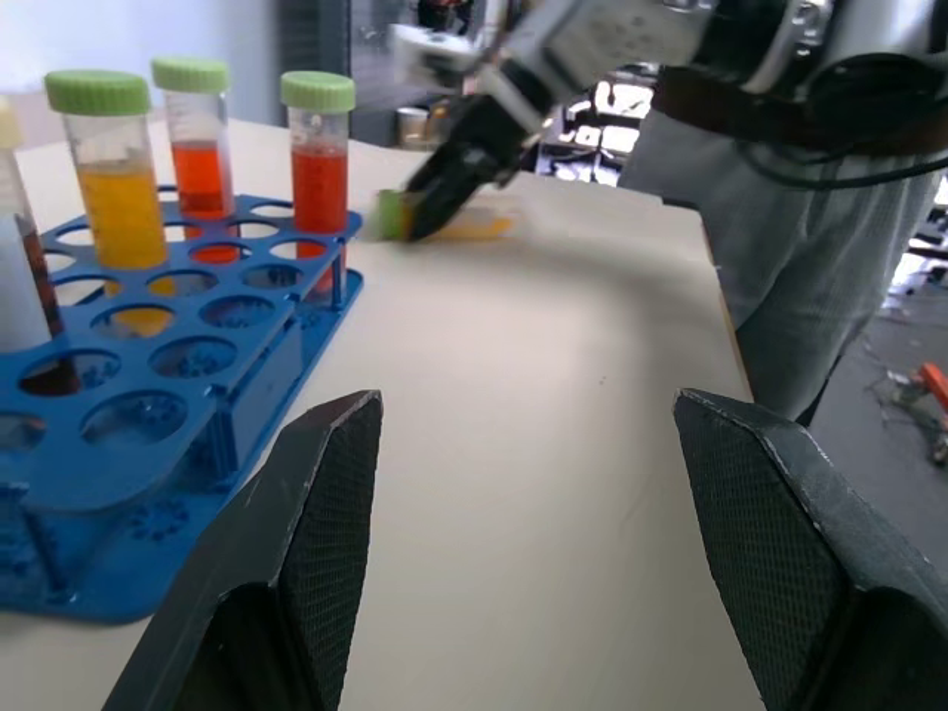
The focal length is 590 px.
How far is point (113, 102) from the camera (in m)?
0.23
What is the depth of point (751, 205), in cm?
72.8
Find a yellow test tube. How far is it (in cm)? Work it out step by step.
Position in the image: (104, 107)
Endpoints: (94, 70), (118, 270)
Span in pixels = √((118 − 94)² + (270 − 70)²) = 201 px
Physical span ≈ 8.1 cm
Distance = focal length × physical span ÷ span in pixels = 590 × 8.1 ÷ 201 = 23.8 cm
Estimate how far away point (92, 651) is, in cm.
16.3
